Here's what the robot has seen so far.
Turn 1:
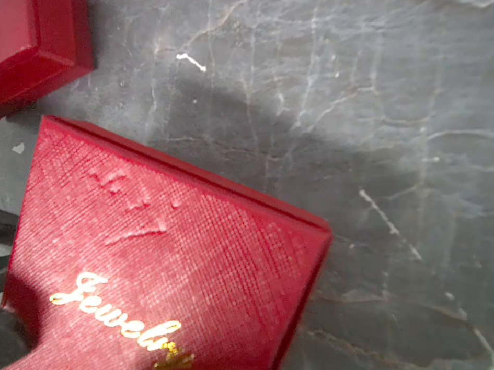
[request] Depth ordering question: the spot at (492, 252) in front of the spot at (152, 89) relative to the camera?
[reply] Yes
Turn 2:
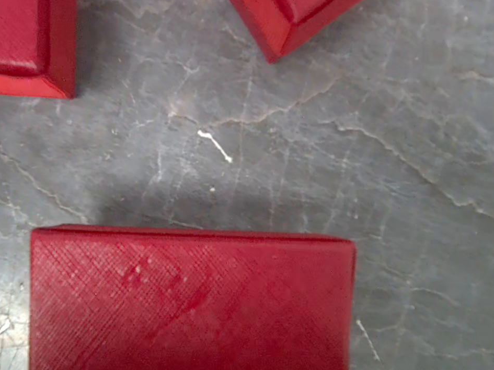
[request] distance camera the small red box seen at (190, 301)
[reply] 3.3 inches
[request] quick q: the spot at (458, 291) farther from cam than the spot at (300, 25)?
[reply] Yes
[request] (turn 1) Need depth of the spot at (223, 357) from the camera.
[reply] 3.4 inches
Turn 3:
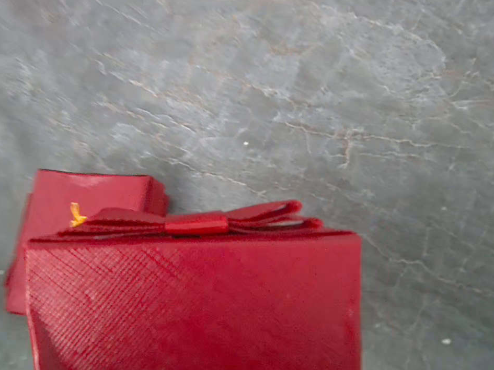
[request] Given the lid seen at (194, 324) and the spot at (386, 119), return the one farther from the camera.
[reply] The spot at (386, 119)
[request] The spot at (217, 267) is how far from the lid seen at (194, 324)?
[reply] 0.5 inches
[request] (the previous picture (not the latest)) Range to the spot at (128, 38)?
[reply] 4.9 inches
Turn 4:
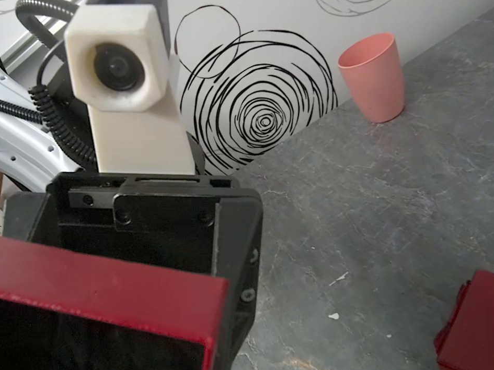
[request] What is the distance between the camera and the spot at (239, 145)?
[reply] 29.8 inches
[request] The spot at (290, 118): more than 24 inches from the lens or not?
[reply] Yes
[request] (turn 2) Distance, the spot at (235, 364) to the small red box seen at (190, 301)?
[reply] 0.7 inches
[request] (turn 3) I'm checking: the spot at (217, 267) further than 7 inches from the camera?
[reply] No
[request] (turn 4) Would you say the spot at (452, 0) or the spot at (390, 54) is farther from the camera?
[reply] The spot at (452, 0)
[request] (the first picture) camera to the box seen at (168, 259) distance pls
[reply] 3.5 inches
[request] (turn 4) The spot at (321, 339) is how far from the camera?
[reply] 14.8 inches
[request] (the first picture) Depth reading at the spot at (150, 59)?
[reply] 5.7 inches
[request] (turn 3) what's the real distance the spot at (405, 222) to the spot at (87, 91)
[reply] 9.2 inches
